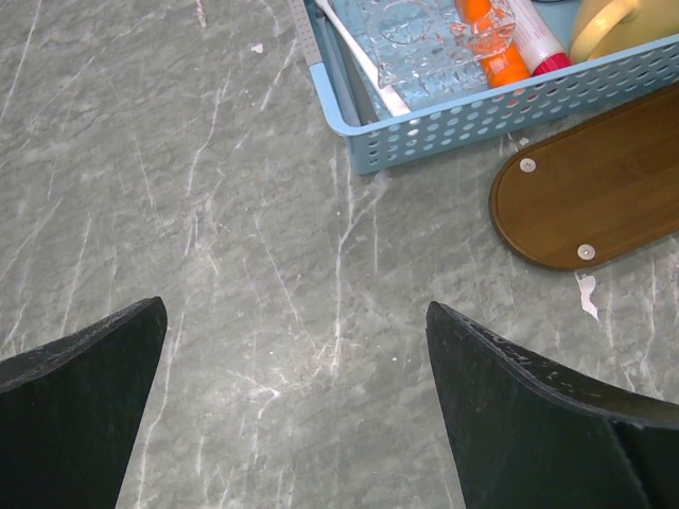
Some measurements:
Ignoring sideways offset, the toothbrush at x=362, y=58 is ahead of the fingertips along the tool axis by 30.8 centimetres.
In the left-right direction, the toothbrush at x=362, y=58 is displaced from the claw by 4.6 centimetres right.
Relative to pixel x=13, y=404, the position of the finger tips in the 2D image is higher.
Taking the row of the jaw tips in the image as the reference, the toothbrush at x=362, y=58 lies above it.
